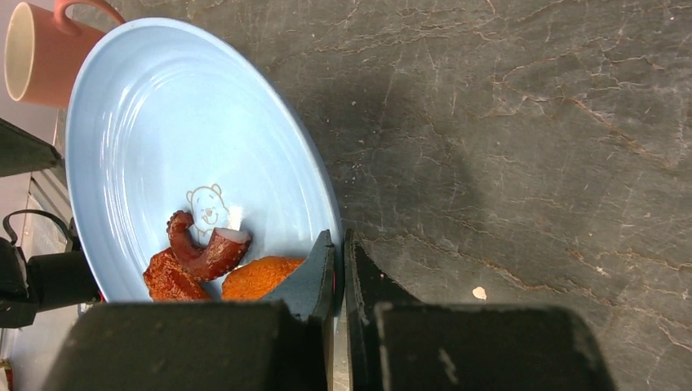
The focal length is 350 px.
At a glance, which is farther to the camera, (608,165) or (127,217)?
(127,217)

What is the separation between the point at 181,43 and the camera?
159mm

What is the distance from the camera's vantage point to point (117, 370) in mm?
30

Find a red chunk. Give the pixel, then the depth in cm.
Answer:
[167, 281], 20.1 cm

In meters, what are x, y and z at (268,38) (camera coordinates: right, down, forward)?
(-0.059, -0.123, 0.273)

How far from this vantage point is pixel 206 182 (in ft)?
0.62

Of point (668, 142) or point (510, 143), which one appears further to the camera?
point (510, 143)

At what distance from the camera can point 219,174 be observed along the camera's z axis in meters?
0.18

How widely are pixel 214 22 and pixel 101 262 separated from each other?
21.9 cm

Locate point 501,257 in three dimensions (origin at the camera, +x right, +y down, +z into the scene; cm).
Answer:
(8.0, 3.1, 17.8)

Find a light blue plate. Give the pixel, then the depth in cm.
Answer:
(163, 122), 19.4 cm

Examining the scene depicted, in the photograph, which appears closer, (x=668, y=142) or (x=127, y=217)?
(x=668, y=142)

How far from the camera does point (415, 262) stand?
0.20 metres

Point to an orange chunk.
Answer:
(257, 277)

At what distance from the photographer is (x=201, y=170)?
191 millimetres

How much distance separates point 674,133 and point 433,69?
0.11m

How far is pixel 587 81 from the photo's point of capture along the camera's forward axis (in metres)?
0.16

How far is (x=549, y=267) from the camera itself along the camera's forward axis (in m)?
0.17

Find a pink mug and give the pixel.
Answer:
[37, 53]

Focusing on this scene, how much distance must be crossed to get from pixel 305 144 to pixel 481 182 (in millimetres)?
105

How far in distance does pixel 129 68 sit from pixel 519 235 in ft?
0.70
